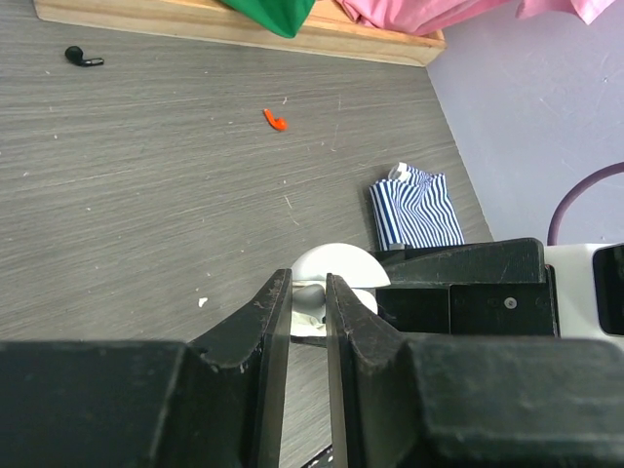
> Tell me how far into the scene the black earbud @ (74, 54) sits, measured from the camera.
34.8 centimeters
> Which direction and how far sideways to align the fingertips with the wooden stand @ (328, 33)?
2.1 centimeters right
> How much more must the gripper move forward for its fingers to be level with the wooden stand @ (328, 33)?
43.9 centimeters
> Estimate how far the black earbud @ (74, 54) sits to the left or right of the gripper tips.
21.8 centimeters left
